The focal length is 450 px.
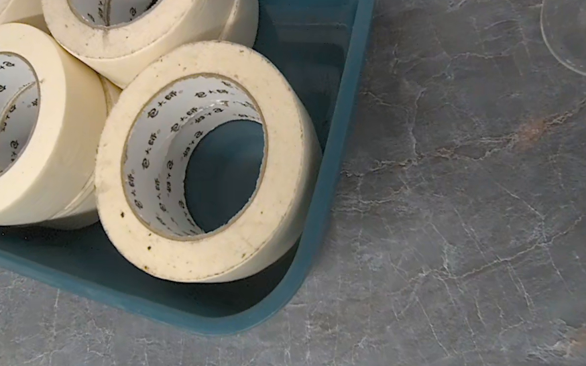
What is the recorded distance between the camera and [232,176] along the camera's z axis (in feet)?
0.973

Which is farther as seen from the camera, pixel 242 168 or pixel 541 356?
pixel 242 168

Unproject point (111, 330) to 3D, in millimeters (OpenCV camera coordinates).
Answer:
(-122, 92, 301)

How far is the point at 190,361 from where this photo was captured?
282 mm

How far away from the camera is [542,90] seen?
0.846 ft

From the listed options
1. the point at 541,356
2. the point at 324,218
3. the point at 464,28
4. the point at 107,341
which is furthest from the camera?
the point at 107,341

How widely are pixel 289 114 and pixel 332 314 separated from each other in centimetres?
11.5

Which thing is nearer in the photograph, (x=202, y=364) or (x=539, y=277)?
(x=539, y=277)

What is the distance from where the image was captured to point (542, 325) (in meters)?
0.237

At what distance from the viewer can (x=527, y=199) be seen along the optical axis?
0.819 ft

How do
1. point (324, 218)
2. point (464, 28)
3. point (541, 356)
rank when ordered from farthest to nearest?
point (464, 28) → point (541, 356) → point (324, 218)

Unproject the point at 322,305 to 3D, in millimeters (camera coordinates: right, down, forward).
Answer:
(17, 65, 267)

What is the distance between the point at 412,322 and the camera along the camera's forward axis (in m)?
0.252

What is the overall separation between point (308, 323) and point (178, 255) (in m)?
0.094

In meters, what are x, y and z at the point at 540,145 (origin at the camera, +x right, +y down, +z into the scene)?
(0.132, -0.019, 0.253)

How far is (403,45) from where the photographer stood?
0.284 meters

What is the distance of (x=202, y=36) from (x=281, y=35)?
0.216 ft

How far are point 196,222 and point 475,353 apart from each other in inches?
6.90

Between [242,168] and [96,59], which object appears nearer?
[96,59]

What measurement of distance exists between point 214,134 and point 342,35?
105mm

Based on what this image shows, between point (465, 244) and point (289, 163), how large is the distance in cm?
11.2

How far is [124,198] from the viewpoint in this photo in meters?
0.228

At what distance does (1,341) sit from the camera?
1.060 feet
